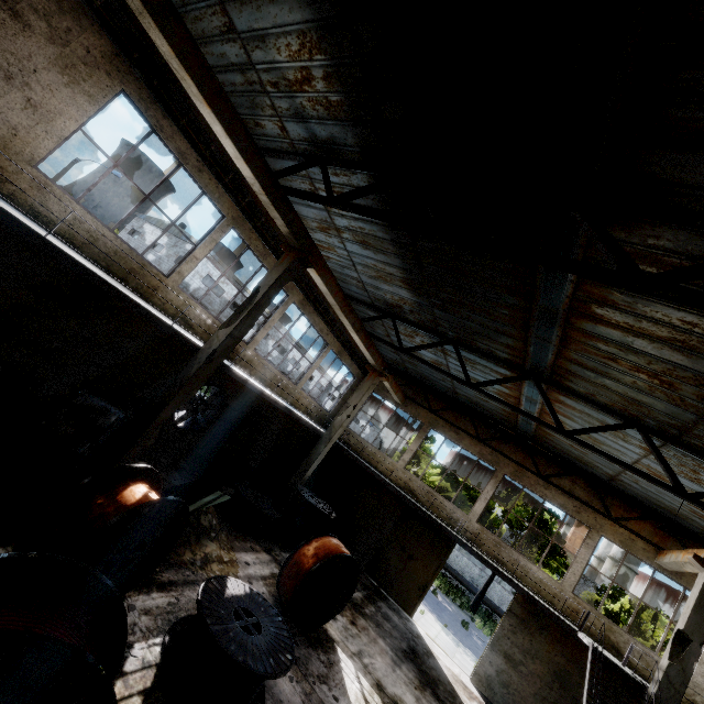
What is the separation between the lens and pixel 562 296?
7.74m

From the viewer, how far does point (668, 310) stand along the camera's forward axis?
631cm

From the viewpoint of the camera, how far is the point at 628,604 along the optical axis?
20906 mm

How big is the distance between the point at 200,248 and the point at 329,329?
294 inches

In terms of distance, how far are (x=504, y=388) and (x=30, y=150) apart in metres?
15.4

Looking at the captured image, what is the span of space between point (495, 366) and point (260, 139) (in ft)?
34.5

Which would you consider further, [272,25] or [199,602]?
[272,25]

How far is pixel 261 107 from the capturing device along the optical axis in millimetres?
8648

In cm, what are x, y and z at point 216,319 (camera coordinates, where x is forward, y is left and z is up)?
(1237, 477, 114)

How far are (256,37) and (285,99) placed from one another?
116cm

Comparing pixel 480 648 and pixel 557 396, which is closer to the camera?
pixel 557 396

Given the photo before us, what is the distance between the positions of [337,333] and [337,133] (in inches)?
416

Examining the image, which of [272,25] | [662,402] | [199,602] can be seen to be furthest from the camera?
[662,402]

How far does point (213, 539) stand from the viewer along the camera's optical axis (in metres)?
9.46

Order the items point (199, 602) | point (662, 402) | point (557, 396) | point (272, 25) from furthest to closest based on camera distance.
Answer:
point (557, 396), point (662, 402), point (272, 25), point (199, 602)

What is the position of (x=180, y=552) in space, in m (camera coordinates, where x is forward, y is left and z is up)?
(8.34, 4.05, -4.75)

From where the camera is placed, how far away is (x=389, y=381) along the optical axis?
17.5 metres

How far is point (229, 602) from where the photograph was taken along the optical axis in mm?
6387

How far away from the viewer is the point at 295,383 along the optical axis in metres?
17.3

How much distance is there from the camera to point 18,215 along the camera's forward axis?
256 inches

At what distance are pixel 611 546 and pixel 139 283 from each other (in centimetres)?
5883

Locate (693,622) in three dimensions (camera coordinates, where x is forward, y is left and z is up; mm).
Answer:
(9414, -9135, -7222)

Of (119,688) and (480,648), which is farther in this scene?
(480,648)
